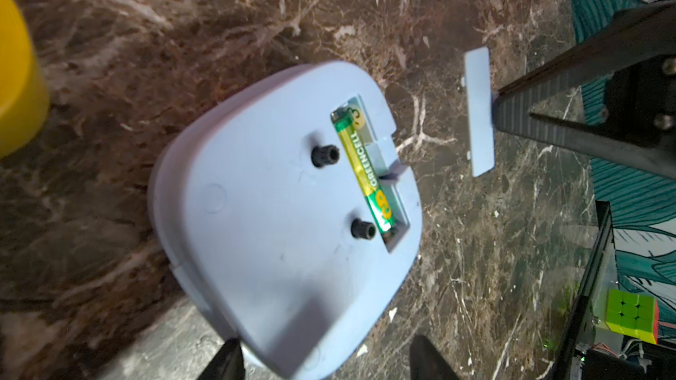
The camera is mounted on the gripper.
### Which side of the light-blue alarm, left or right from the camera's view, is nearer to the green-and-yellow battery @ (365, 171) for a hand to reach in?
Right

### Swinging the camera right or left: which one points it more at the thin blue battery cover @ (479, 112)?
Right

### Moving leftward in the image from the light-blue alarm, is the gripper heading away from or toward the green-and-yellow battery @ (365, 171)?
Away from

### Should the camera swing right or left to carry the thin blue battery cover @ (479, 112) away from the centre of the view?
Left

